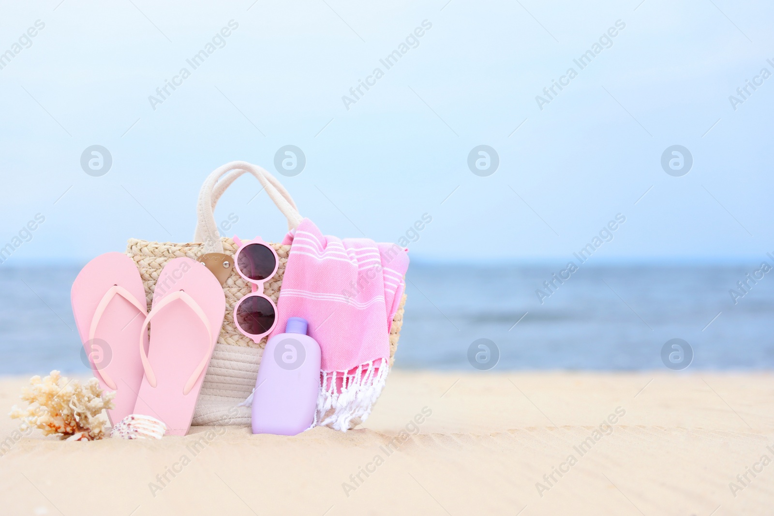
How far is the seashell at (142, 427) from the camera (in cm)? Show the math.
Edges: (113, 427), (166, 428)
Real span ≈ 18.0 cm
Span in pixels = √((166 - 113)² + (428 - 427)²) = 53 px
Focal length ≈ 550 px
Distance = focal length · real span / span in pixels = 550 · 18.0 / 53 = 186.8 cm
